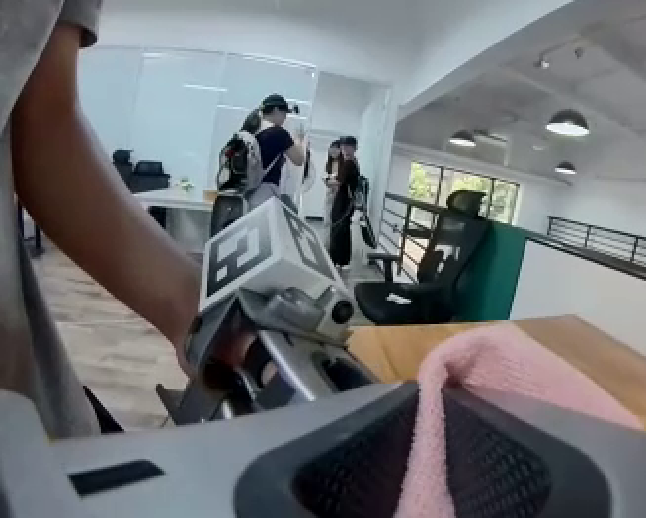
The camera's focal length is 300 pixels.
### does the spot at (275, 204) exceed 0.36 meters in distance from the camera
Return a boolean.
False

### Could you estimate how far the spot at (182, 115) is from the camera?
3.28 meters.

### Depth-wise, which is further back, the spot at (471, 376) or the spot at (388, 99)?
The spot at (388, 99).

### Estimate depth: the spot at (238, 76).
3.15 meters.

